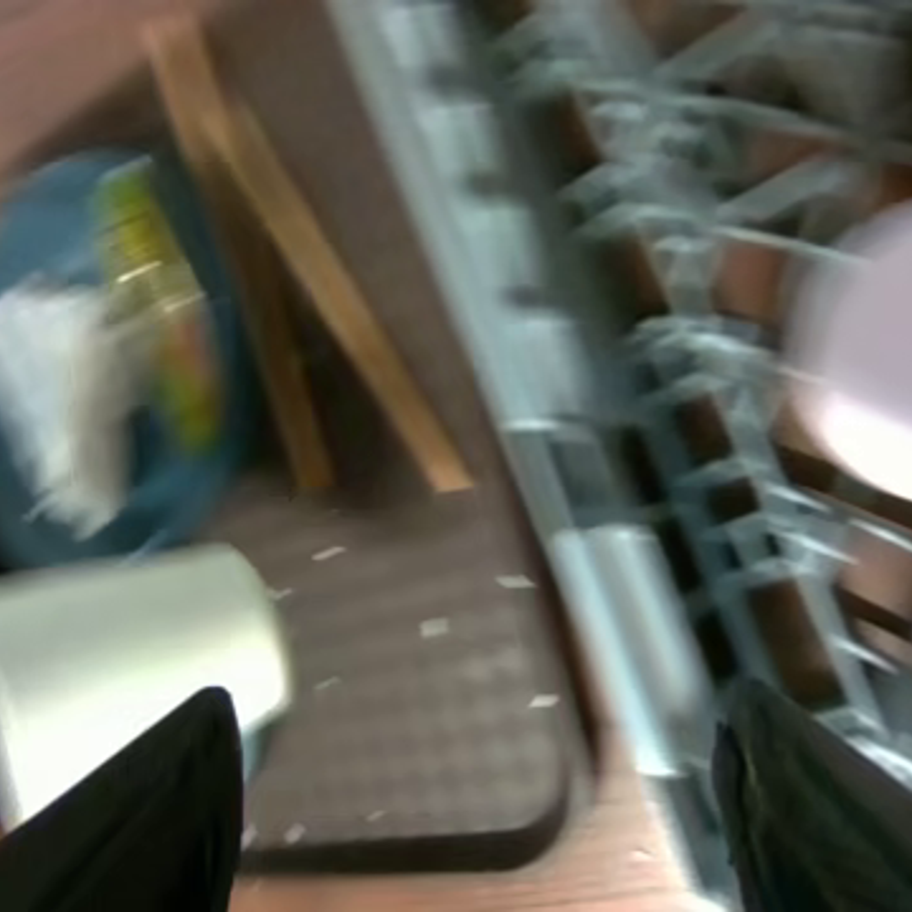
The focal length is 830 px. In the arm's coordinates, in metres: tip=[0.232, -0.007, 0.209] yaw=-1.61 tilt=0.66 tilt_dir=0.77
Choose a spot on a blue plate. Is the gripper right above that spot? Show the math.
Blue plate: at (44, 239)
Where the gripper would land: (772, 562)
Error right in the image ≈ -0.354 m
Error up in the image ≈ 0.148 m
Image right, in the arm's axes = (cos(yaw), sin(yaw)) = (cos(-1.61), sin(-1.61)) = (-0.039, -0.999)
Image up, in the arm's axes = (-sin(yaw), cos(yaw)) = (0.999, -0.039)
Move = error right × image right + error up × image up = -0.354 × (-0.039, -0.999) + 0.148 × (0.999, -0.039) = (0.162, 0.348) m
New position = tip + move = (0.232, -0.007) + (0.162, 0.348) = (0.394, 0.341) m
Distance to move = √(0.162² + 0.348²) = 0.384 m
Lined up (within 0.02 m)? 0.384 ≥ 0.02, so no
